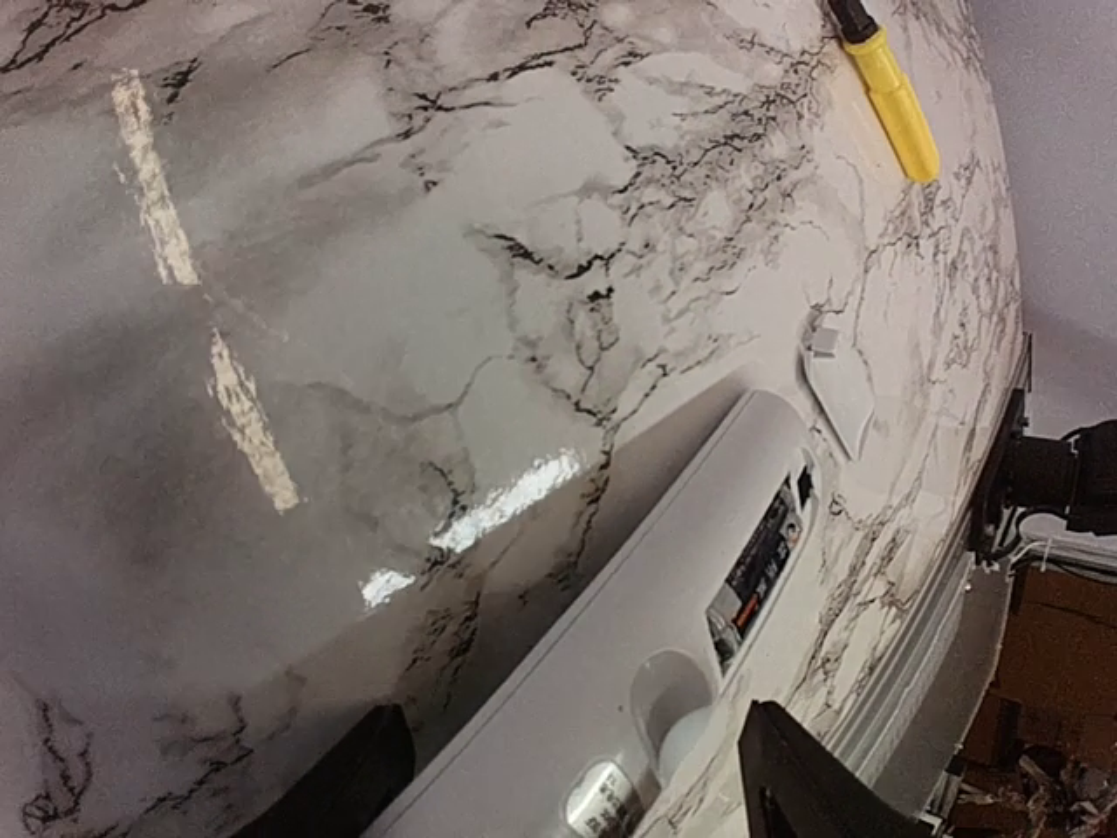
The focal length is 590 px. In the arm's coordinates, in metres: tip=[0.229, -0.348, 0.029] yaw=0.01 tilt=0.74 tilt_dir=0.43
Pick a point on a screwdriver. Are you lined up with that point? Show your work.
Screwdriver: pixel (897, 109)
Spot straight below the gripper: (575, 737)
Gap right in the image: about 0.181 m
Gap up in the image: about 0.165 m
Image right, in the arm's axes = (cos(yaw), sin(yaw)) = (cos(0.01), sin(0.01)) = (1.000, 0.010)
Image up, in the arm's axes = (-sin(yaw), cos(yaw)) = (-0.010, 1.000)
Move = gap right * image right + gap up * image up = 0.181 * (1.000, 0.010) + 0.165 * (-0.010, 1.000) = (0.179, 0.167) m
New position = tip + move = (0.229, -0.348) + (0.179, 0.167) = (0.408, -0.181) m
Length of the move = sqrt(0.179^2 + 0.167^2) = 0.245 m
Lined up (within 0.02 m)? 0.245 >= 0.02, so no
